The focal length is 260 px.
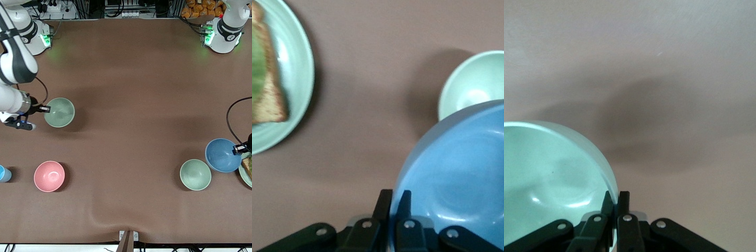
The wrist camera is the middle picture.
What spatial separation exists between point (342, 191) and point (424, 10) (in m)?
0.253

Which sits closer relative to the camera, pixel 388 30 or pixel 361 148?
pixel 388 30

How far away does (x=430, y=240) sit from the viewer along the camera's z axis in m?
0.112

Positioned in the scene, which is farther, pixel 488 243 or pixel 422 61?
pixel 422 61

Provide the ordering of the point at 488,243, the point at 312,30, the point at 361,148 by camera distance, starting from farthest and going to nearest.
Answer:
the point at 361,148 > the point at 312,30 > the point at 488,243

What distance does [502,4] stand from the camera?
313mm

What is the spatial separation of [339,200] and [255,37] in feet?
0.705

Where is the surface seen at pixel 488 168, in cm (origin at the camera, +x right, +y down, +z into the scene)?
(8.1, 3.1, 18.2)

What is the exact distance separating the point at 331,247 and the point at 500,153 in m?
0.129

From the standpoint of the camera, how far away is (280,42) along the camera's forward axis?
0.305 m

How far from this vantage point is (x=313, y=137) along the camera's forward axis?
0.333 metres

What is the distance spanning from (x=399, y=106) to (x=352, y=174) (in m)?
0.107

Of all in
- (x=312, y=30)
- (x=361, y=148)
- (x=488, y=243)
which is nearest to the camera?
(x=488, y=243)

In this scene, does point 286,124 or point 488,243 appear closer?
point 488,243

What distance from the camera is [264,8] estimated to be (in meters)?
0.292

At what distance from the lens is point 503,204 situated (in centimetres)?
18.6

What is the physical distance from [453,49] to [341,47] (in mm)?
141

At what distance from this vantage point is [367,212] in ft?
1.168

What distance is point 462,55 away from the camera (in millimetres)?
323

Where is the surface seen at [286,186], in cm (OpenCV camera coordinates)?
(-11.3, 7.5, 34.4)

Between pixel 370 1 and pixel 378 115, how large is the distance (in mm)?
139

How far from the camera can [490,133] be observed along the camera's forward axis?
0.171 meters
